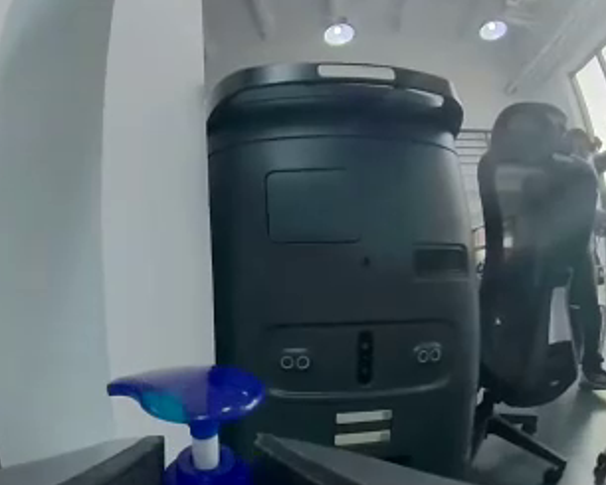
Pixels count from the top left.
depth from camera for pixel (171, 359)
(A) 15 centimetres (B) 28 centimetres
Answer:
(B) 28 centimetres
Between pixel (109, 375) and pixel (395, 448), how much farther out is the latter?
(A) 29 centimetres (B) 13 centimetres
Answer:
(A) 29 centimetres
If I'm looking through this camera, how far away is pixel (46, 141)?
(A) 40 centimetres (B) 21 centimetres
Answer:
(B) 21 centimetres
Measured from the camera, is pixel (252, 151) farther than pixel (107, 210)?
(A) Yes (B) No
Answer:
(A) Yes
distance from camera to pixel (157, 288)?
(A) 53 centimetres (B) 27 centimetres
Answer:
(B) 27 centimetres
